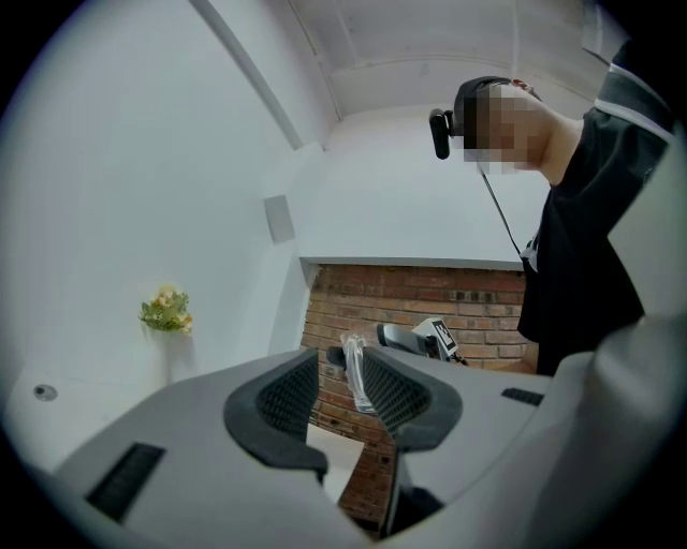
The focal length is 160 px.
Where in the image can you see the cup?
(354, 374)

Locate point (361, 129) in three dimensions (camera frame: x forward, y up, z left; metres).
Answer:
(1.094, 1.220, -0.147)

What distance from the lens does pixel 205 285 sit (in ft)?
1.57

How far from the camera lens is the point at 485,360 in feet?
1.58

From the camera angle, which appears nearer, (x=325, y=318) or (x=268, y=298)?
(x=268, y=298)

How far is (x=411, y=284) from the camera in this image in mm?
706

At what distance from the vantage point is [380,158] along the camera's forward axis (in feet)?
2.81

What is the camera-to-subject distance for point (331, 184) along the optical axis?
0.89 metres

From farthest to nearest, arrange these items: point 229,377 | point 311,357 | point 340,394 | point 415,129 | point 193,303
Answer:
point 415,129, point 340,394, point 193,303, point 311,357, point 229,377

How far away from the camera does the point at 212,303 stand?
1.640 ft

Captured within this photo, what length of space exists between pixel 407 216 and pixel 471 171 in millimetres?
486

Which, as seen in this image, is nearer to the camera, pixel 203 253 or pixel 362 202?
pixel 203 253

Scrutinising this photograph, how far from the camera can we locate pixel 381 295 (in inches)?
28.81

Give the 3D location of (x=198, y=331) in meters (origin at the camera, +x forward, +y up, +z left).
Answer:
(0.440, -0.206, 0.514)

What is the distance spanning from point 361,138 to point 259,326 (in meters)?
1.40

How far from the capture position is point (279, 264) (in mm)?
723

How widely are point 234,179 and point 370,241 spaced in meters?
0.64

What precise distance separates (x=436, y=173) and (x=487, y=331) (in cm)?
78.9
